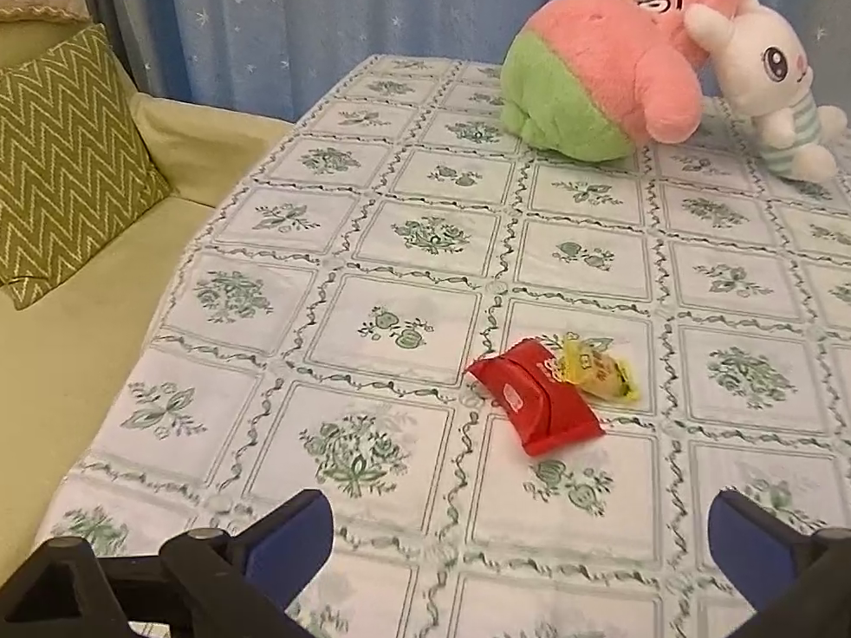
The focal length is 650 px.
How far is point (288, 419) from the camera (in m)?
0.293
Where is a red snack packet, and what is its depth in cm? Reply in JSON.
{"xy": [535, 398], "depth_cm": 29.4}
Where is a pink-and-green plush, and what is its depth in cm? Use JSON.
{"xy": [609, 62], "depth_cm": 43.6}
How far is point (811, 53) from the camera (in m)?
0.666
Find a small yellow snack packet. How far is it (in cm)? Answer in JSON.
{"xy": [598, 372], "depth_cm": 31.3}
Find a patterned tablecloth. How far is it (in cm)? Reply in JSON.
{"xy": [401, 244], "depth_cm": 39.6}
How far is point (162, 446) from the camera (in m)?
0.269
